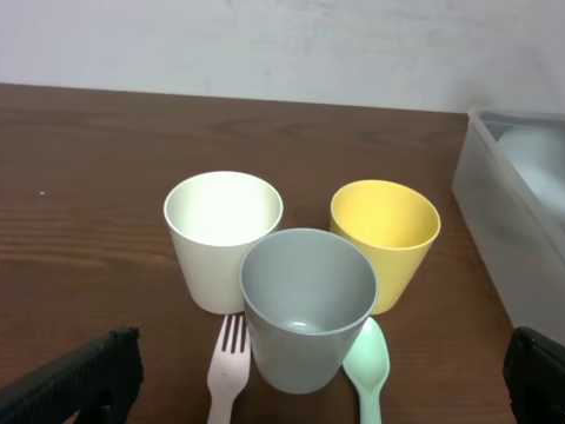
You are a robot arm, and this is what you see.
| nearer the camera, the point at 485,258 or the point at 305,296 | point at 305,296 |
| deeper object, the point at 236,126 vs the point at 166,313 | point at 236,126 |
| the point at 44,104 observed depth (cm) | 53.6 |
| lens-to-point at 237,324 distance (cm) | 27.9 |
| the point at 13,312 camera range (cm) | 28.2 |
